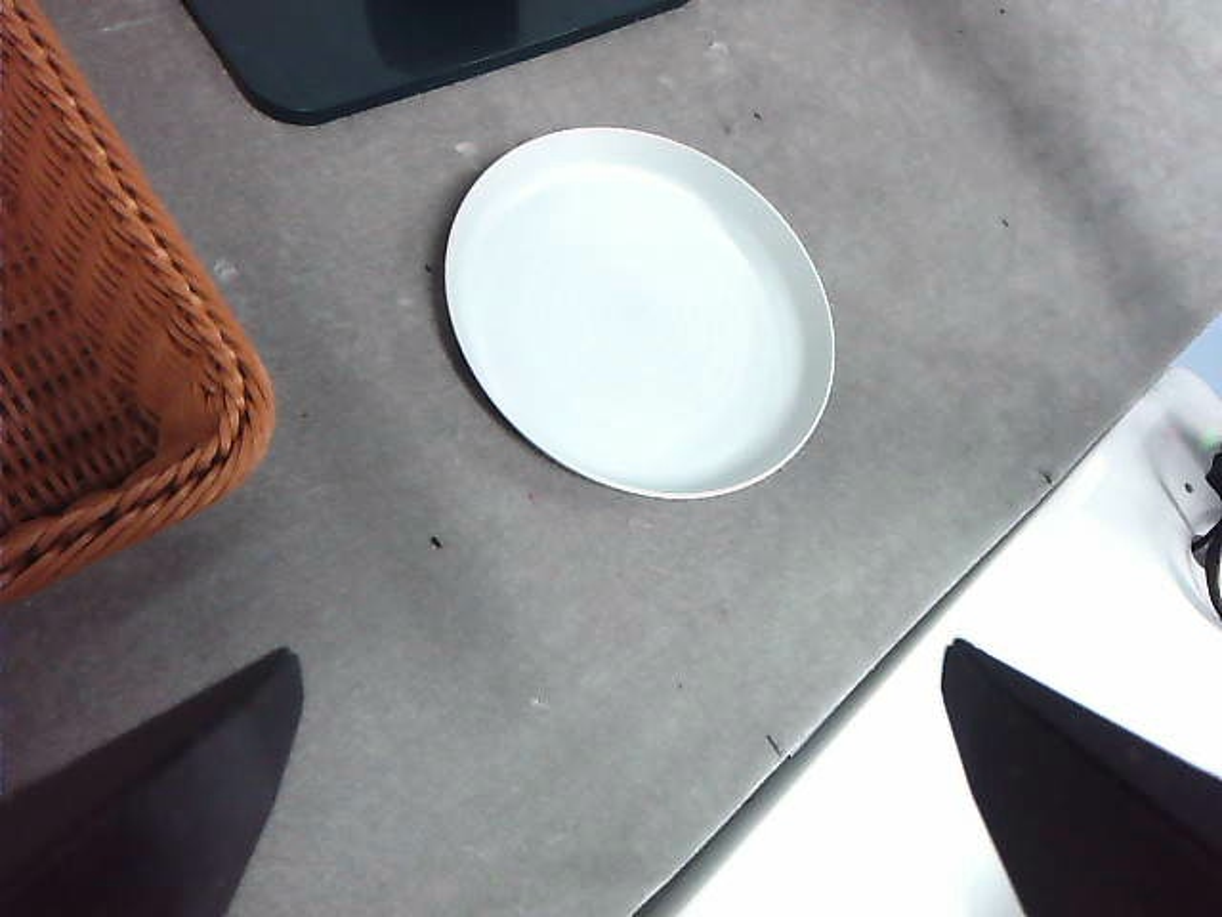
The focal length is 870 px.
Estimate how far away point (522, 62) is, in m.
0.438
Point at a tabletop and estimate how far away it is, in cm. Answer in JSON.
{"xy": [575, 652], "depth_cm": 34.2}
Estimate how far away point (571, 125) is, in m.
0.435
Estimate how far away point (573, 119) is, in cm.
43.6
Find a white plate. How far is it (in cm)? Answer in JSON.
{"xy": [640, 312], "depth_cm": 40.6}
